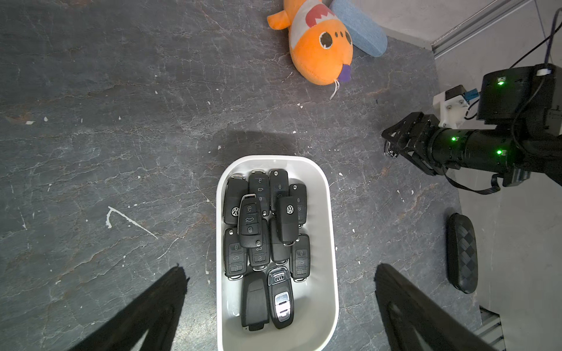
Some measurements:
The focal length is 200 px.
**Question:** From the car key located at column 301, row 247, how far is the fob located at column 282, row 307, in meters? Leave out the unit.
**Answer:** 0.085

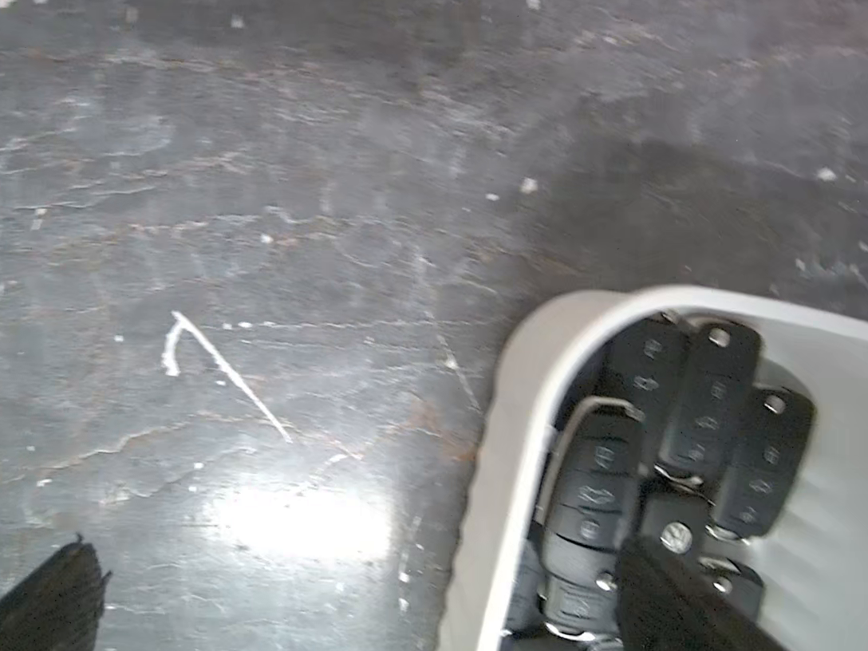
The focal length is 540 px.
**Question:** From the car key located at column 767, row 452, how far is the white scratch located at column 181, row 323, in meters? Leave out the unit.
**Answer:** 0.253

